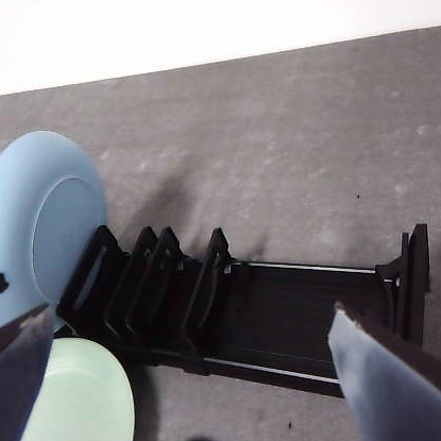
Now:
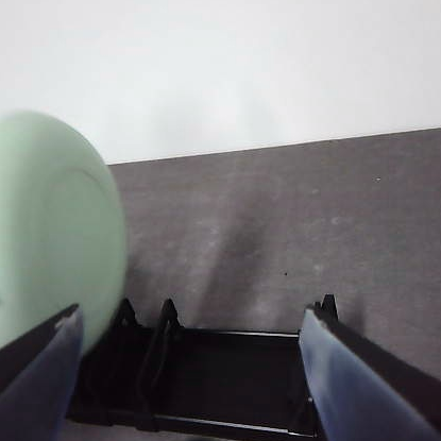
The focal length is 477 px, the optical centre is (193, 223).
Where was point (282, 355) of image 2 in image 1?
[354, 293]
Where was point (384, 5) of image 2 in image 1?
out of view
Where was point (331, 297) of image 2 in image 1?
[423, 226]
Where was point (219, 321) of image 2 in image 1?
[277, 252]
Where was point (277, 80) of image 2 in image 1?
out of view
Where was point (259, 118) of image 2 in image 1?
[326, 5]
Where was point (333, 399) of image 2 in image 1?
on the gripper
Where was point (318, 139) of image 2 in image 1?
[399, 30]
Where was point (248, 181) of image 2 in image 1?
[310, 85]
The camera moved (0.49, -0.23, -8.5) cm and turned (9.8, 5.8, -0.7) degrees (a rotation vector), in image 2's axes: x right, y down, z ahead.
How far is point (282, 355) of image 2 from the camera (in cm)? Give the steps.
In image 1: (354, 293)
Lens distortion: small
Corrected for the turn = (354, 293) rotated by (-9.8, -5.8, 0.7) degrees = (306, 378)
Parallax in x = 306 − 282 = 24 px
Pixels from centre = 306 − 193 = 113 px
Depth = (focal length × move right − pixels from centre × move ahead) ÷ parallax = (477 × 0.49 − 113 × (-8.5)) ÷ 24 = (233.73 − (-960.5)) ÷ 24 = 1194.23 ÷ 24 = 49.8 cm
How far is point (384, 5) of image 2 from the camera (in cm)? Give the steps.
In image 1: out of view, so can't triangulate
Estimated depth ≈ 64.4 cm
